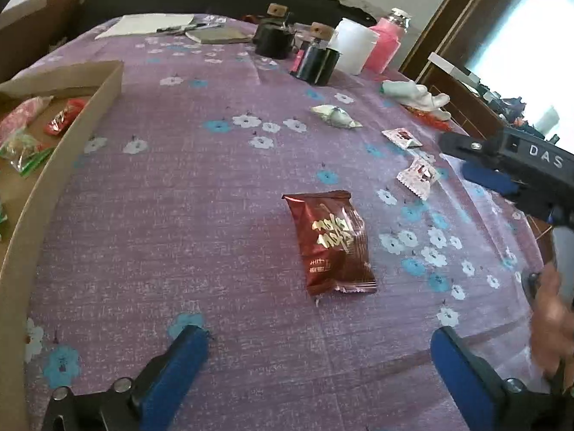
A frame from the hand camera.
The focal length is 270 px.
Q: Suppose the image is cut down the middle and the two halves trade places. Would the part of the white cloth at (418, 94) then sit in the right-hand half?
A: No
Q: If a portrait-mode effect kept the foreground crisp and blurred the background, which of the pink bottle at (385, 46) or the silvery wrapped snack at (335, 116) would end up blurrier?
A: The pink bottle
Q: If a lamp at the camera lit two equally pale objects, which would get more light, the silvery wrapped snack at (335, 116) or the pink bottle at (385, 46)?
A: The silvery wrapped snack
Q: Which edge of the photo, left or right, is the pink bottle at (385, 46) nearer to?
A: Right
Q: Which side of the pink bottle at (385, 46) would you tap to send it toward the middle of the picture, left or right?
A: Right
